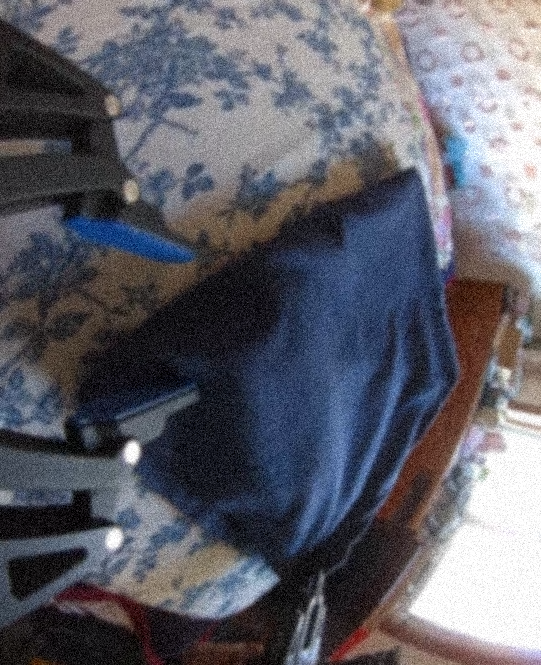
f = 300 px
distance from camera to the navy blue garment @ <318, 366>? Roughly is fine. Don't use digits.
sixteen centimetres
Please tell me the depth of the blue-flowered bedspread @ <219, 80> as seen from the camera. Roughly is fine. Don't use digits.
twelve centimetres
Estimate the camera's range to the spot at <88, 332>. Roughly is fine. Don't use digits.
eleven centimetres
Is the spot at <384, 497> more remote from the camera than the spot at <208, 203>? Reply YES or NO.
YES
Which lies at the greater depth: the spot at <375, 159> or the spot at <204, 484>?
the spot at <375, 159>
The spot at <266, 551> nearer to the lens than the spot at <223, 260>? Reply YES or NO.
NO
